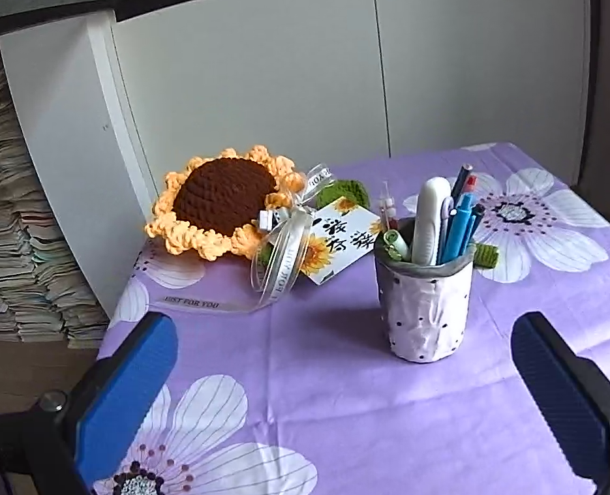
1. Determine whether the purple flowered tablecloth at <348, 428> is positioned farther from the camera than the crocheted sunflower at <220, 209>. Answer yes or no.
no
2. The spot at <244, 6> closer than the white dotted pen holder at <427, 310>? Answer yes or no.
no
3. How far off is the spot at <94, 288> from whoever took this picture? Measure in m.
0.904 m, roughly.
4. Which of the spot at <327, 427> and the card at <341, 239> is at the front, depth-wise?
The spot at <327, 427> is nearer the lens.
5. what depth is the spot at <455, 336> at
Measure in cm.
About 28.9 cm.
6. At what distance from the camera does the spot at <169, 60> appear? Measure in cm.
That's 67.7 cm.
